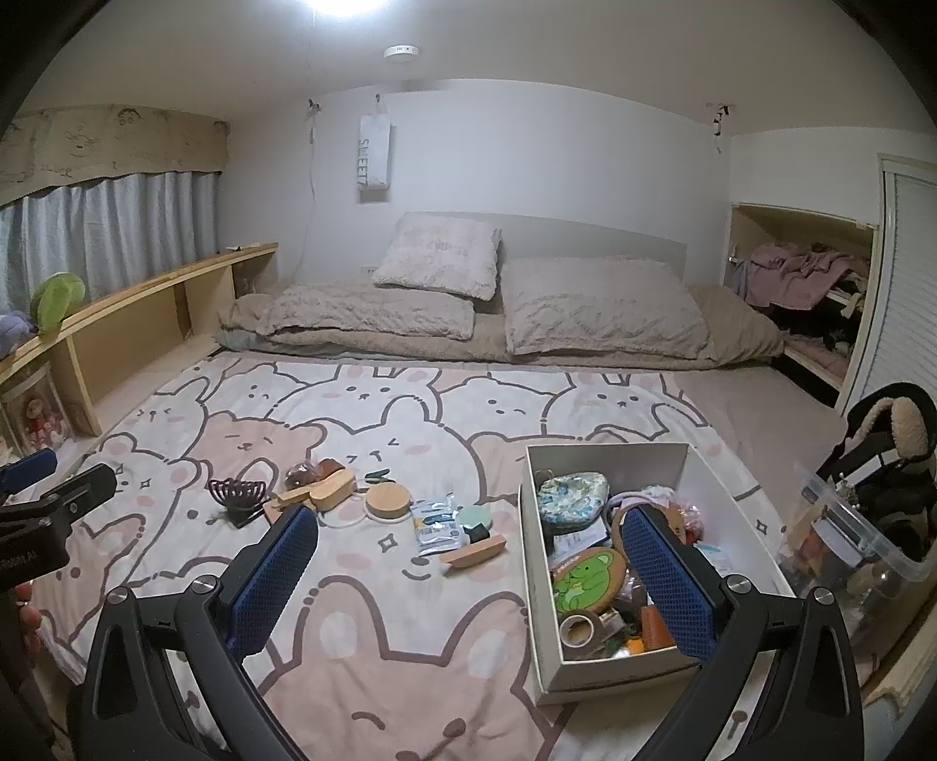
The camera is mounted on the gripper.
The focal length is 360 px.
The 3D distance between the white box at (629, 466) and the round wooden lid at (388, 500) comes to 35.9 centimeters.
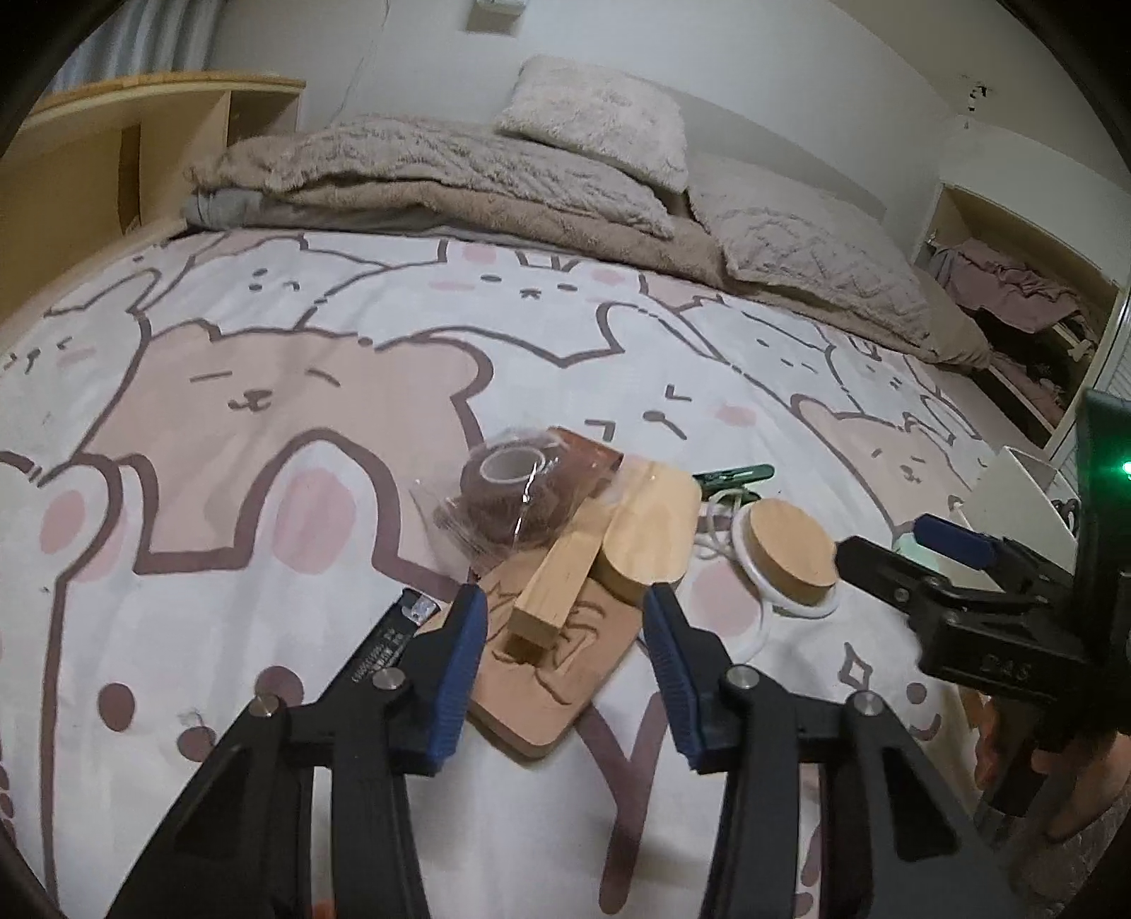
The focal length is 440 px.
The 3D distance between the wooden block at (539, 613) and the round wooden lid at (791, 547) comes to 14.9 centimeters.
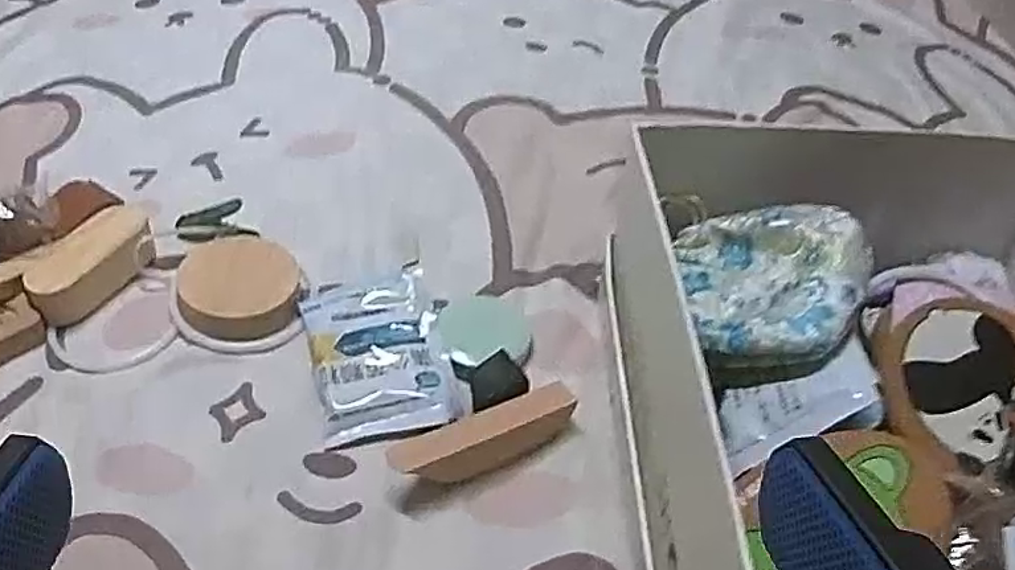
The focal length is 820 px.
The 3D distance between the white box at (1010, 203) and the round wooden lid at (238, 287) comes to 43.6 centimeters.
